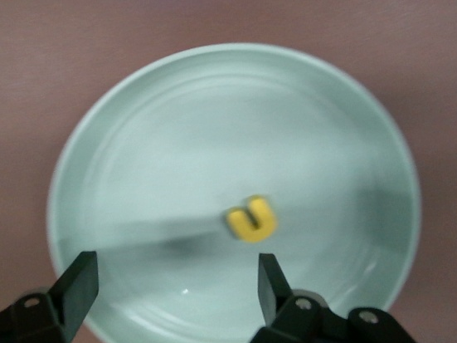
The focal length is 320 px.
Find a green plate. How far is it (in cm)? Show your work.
Position in the image: (183, 130)
Opposite edges: (48, 239), (409, 150)
Size in the image = √((409 - 48)² + (239 - 150)²) = 372 px
Physical size ≈ 19.4 cm
Distance from the camera = focal length × physical size / size in the image = 320 × 19.4 / 372 = 16.7 cm
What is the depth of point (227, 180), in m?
0.188
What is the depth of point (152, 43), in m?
0.179
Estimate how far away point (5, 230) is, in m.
0.201
